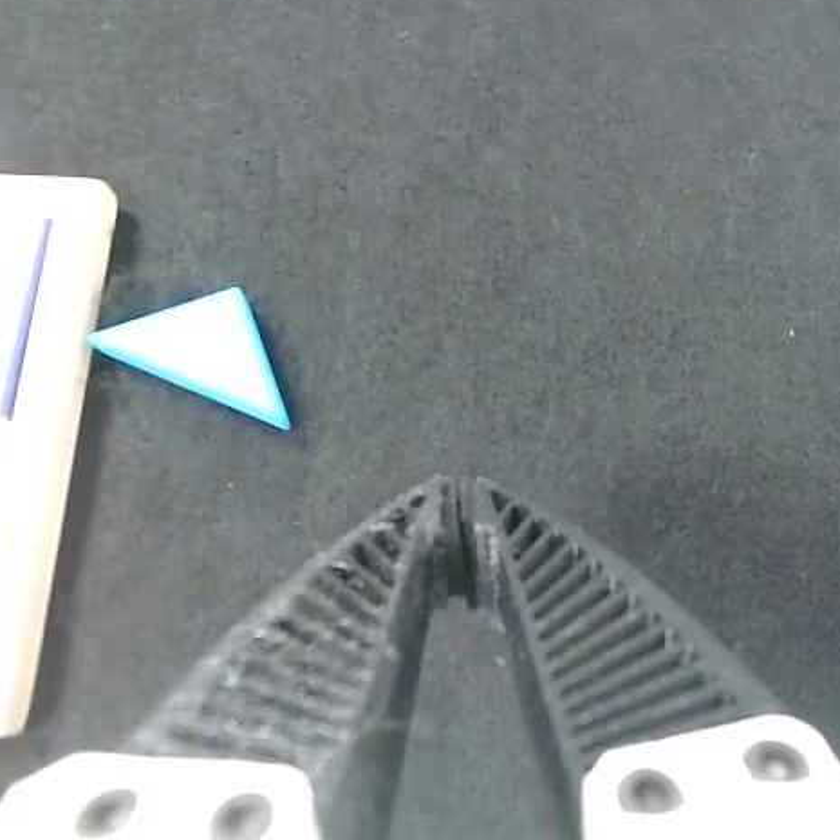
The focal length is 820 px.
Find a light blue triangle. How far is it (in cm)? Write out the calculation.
Position in the image: (199, 344)
Edges: (186, 389), (228, 289)
Apparent size = √((228 − 186)² + (389 − 289)²) = 108 px
Physical size ≈ 2.4 cm
Distance from the camera = focal length × physical size / apparent size = 820 × 2.4 / 108 = 18.2 cm
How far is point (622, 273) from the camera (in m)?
0.20
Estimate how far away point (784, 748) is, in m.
0.08
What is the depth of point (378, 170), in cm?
20.5
